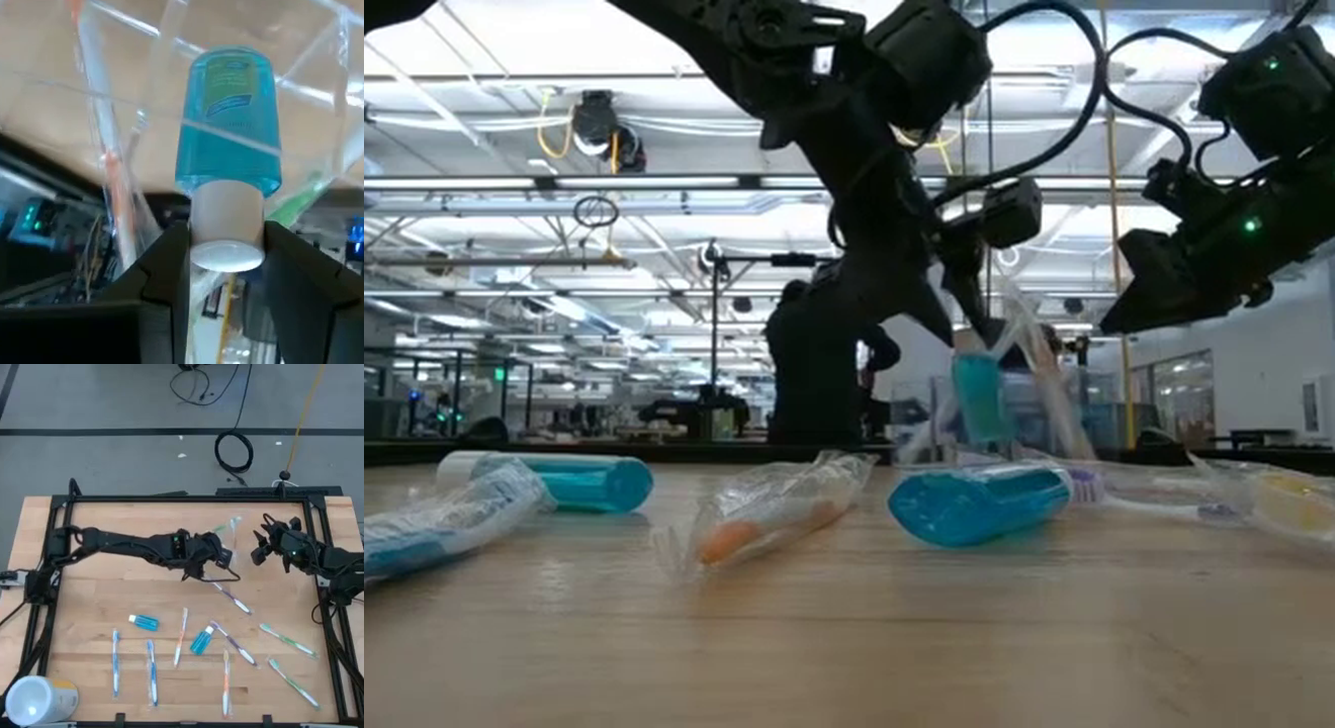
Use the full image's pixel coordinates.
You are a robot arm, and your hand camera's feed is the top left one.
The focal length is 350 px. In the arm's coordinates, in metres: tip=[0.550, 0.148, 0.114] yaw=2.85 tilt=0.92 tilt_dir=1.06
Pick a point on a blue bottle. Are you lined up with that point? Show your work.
Blue bottle: at (229, 121)
Spot straight below the gripper: (259, 104)
Gap right in the image ≈ -0.009 m
Gap up in the image ≈ 0.008 m (as if seen from straight overhead; perspective puts the point's pixel below the landing spot)
Image right, in the arm's axes = (cos(yaw), sin(yaw)) = (cos(2.85), sin(2.85)) = (-0.958, 0.287)
Image up, in the arm's axes = (-sin(yaw), cos(yaw)) = (-0.287, -0.958)
Move = gap right × image right + gap up × image up = -0.009 × (-0.958, 0.287) + 0.008 × (-0.287, -0.958) = (0.006, -0.010) m
Target = tip + move = (0.550, 0.148) + (0.006, -0.010) = (0.556, 0.138) m
Distance to move = √(0.006² + (-0.010)²) = 0.012 m
Lined up (within 0.02 m)? 0.012 < 0.02, so yes
